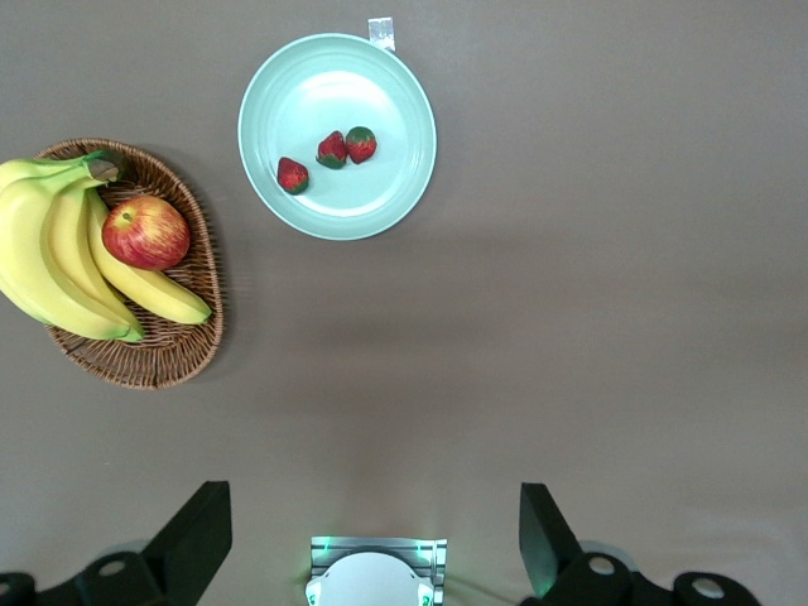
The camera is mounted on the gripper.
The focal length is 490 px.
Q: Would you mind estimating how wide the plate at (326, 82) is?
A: Roughly 19.8 centimetres.
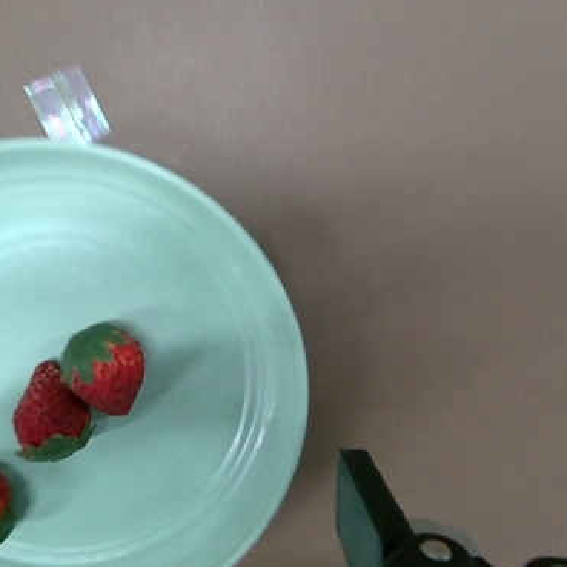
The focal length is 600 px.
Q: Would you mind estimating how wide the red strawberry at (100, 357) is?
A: Roughly 3.3 centimetres.
